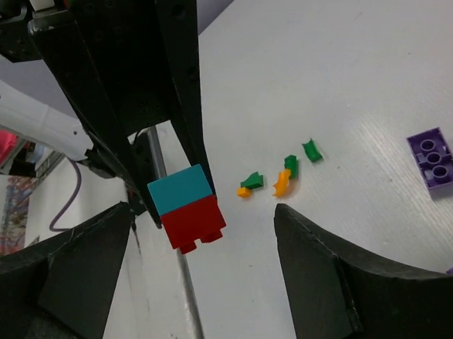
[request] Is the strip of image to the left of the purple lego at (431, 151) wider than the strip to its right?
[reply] yes
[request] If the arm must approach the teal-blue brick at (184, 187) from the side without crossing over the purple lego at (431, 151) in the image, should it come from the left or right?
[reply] left
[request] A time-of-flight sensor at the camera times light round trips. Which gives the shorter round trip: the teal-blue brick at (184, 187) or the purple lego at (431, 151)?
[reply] the teal-blue brick
